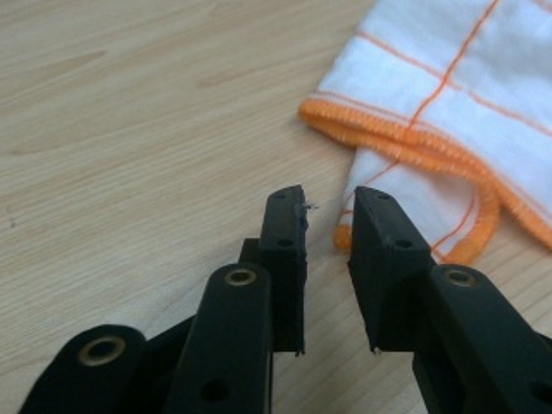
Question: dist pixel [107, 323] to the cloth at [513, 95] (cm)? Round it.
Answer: 19 centimeters

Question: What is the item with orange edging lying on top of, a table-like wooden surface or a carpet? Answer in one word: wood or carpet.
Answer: Wood

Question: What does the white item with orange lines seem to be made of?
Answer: Woven fabric

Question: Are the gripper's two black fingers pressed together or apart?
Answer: The two fingers are apart, with a gap between them.

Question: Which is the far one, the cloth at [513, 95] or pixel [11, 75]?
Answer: pixel [11, 75]

